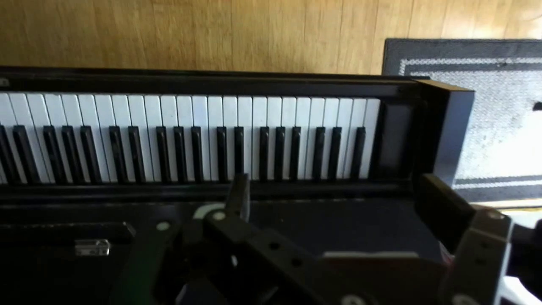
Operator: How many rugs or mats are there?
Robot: Just one.
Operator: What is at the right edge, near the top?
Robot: It's a grey mat with a dark border.
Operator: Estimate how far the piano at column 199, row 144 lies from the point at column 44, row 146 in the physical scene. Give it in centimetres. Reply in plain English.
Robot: A string stretched from the point at column 44, row 146 to the piano at column 199, row 144 would measure 23.8 centimeters.
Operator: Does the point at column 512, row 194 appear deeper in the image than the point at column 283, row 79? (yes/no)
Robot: Yes.
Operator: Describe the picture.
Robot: A black piano keyboard with white and black keys is seen from above on a wooden floor, with a grey mat to the right and dark gripper parts in the foreground.
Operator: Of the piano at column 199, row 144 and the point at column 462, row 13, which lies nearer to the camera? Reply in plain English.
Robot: Looking at the piano at column 199, row 144 and the point at column 462, row 13, the camera sits closer to the piano at column 199, row 144.
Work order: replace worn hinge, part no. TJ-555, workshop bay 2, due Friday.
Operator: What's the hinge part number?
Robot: TJ-555
